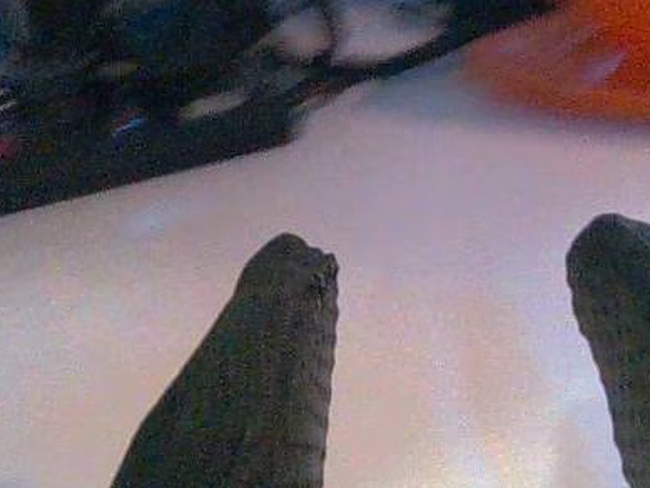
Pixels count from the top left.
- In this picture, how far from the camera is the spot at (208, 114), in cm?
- 32.1 centimetres
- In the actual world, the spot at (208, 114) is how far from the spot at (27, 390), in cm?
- 15.8 centimetres
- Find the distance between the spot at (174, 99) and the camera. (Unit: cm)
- 32.3 centimetres
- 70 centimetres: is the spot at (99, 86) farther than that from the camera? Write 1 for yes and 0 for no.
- 0
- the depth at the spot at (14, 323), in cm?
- 23.6 centimetres
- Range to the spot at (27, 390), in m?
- 0.204 metres
